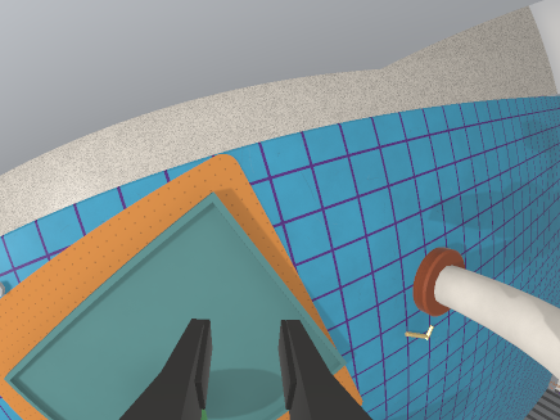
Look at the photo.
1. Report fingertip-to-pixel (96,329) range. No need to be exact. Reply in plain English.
That's about 191 mm.
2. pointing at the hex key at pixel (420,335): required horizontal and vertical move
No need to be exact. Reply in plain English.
Shift it 232 mm to the right and 175 mm down.
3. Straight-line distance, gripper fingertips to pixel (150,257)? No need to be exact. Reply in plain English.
151 mm.
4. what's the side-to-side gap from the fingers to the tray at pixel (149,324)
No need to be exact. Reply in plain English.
89 mm to the left.
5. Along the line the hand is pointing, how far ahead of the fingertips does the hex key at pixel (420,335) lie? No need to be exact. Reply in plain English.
162 mm forward.
